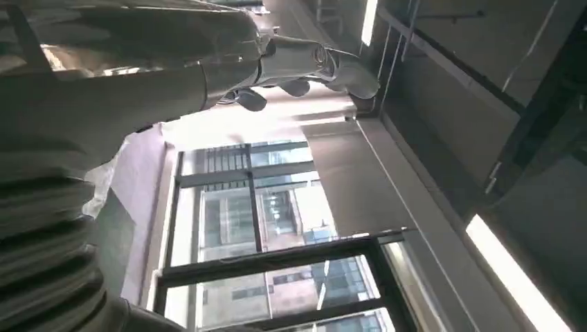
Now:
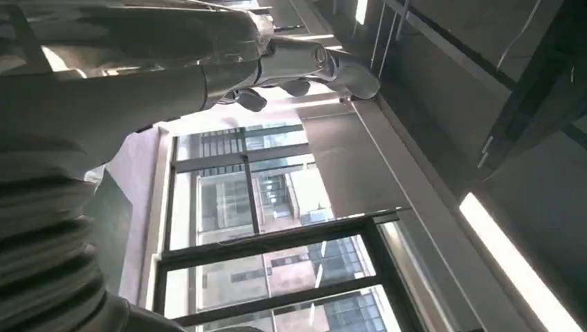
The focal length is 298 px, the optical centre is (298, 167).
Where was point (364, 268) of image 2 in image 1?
[368, 288]
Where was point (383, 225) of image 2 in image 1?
[388, 246]
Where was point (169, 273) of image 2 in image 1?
[169, 290]
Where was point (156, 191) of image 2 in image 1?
[160, 205]
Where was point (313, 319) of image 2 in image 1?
out of view
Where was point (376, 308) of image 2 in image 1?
[379, 331]
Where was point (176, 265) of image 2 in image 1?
[176, 282]
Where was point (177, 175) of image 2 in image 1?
[181, 190]
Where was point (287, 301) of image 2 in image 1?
[289, 322]
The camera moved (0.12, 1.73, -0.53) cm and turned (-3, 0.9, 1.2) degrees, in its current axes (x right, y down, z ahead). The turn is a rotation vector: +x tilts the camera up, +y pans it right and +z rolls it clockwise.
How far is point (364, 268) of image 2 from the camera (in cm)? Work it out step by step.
Same point in image 1: (368, 288)
Lens distortion: small
Corrected for the turn = (368, 288) rotated by (3, -0.9, -1.2) degrees = (364, 268)
Disparity in x = 364 - 364 = 0 px, too small to triangulate
Depth by eye ≈ 275.5 cm
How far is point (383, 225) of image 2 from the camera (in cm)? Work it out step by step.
Same point in image 1: (388, 246)
Lens distortion: small
Corrected for the turn = (388, 246) rotated by (3, -0.9, -1.2) degrees = (383, 227)
Disparity in y = 227 - 225 = 2 px, too small to triangulate
Depth by eye ≈ 301.5 cm
